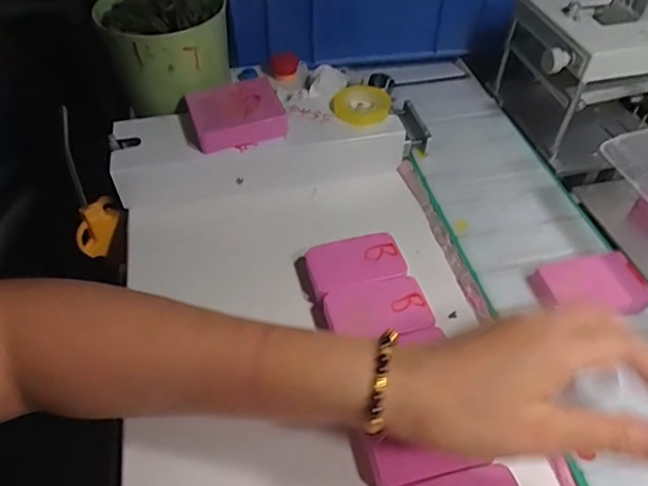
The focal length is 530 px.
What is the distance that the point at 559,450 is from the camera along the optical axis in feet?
0.768

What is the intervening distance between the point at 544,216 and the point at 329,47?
325 millimetres

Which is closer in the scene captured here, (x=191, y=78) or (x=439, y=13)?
(x=191, y=78)

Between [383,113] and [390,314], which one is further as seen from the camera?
[383,113]

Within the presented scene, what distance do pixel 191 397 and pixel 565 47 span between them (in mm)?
399

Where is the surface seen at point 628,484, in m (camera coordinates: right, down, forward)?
(0.175, 0.139, 0.302)

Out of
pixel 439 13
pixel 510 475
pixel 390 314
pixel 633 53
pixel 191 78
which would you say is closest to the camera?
pixel 510 475

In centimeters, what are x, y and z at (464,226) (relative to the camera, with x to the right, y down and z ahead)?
(11.7, -1.4, 43.7)

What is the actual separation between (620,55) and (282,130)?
0.283m

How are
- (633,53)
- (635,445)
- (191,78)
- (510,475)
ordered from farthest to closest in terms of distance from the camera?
(191,78) → (633,53) → (510,475) → (635,445)

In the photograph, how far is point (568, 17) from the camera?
0.461 meters

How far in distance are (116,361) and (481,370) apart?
0.176m

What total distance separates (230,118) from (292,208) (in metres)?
0.099

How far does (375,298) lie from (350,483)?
122mm

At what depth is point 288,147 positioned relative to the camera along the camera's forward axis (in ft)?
1.524

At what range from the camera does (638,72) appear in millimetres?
441

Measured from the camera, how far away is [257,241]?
496mm

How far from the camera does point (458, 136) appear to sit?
518 millimetres

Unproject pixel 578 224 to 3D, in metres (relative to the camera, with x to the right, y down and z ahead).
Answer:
(0.213, -0.015, 0.441)

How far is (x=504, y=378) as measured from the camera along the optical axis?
229 millimetres

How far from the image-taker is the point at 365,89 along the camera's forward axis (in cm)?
49.7

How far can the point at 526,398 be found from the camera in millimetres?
227

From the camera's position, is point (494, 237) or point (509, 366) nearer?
point (509, 366)
